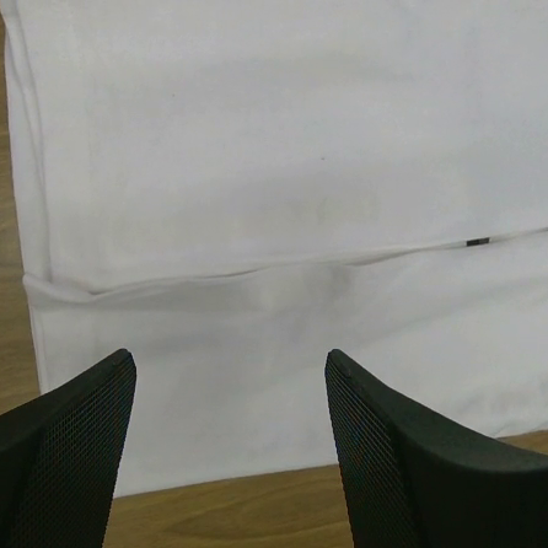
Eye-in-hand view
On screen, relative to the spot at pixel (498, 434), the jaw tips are higher.
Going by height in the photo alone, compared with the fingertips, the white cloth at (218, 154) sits higher.
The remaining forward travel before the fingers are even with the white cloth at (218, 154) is 4.0in.
